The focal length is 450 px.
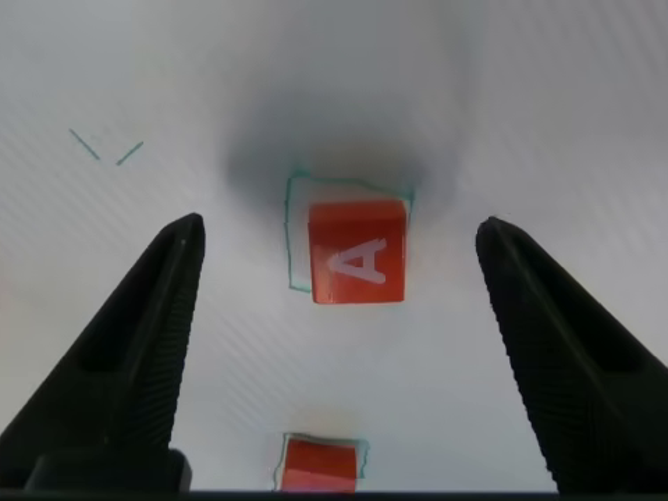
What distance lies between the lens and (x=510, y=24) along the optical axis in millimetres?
125

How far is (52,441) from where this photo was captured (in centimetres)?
6.1

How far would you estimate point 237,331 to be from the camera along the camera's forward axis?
0.167m

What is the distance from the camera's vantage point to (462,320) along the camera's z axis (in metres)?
0.164

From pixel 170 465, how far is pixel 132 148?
0.353 ft

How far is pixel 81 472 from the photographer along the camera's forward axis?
0.191ft

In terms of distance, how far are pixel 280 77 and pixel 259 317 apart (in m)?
0.084

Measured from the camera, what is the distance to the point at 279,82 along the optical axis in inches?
5.14

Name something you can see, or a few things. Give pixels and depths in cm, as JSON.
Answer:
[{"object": "block", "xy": [358, 251], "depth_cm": 13.7}]

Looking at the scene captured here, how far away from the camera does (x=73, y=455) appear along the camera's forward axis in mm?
60

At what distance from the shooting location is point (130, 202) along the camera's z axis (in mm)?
146

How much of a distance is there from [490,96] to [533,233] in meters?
0.047

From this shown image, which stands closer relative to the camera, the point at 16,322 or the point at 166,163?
the point at 166,163

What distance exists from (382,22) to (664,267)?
0.121 meters

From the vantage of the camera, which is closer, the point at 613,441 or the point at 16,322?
the point at 613,441

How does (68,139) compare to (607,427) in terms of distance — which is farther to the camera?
(68,139)

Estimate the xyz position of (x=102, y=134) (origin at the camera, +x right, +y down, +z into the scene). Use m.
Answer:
(-0.073, -0.037, 0.137)

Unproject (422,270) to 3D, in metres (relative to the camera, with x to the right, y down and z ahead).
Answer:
(0.030, 0.007, 0.156)
